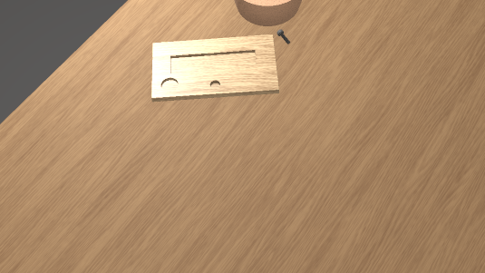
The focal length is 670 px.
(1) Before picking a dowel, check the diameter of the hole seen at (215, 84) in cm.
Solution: 1.7
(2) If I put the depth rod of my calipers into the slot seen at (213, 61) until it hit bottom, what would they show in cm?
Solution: 0.7
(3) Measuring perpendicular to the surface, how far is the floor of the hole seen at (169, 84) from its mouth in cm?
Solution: 0.7
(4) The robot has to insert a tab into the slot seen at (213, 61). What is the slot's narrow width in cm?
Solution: 3.6
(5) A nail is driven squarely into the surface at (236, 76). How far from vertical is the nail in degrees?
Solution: 0
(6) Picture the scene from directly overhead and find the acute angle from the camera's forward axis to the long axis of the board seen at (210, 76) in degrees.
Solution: 90
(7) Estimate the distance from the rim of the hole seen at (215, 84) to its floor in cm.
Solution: 0.8
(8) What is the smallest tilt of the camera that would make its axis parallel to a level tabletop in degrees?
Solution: 60
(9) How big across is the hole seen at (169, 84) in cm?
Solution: 2.9
